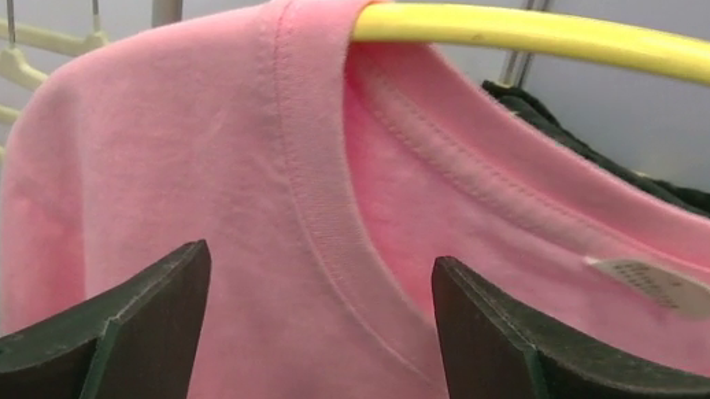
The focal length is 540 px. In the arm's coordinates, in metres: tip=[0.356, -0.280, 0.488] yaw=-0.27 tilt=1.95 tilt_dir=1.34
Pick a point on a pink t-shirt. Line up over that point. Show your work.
Pink t-shirt: at (331, 163)
Spot straight below the gripper: (319, 262)
Gap right in the picture ≈ -0.001 m
Gap up in the picture ≈ -0.001 m
Picture right, in the arm's axes = (cos(yaw), sin(yaw)) = (cos(-0.27), sin(-0.27)) = (0.964, -0.267)
Picture up, in the arm's axes = (-sin(yaw), cos(yaw)) = (0.267, 0.964)
Move = gap right * picture right + gap up * picture up = -0.001 * (0.964, -0.267) + (-0.001) * (0.267, 0.964) = (-0.001, -0.001) m
New position = tip + move = (0.356, -0.280) + (-0.001, -0.001) = (0.355, -0.281) m
Length of the move = sqrt((-0.001)^2 + (-0.001)^2) = 0.001 m
Lined up already (within 0.02 m)? 0.001 < 0.02, so yes
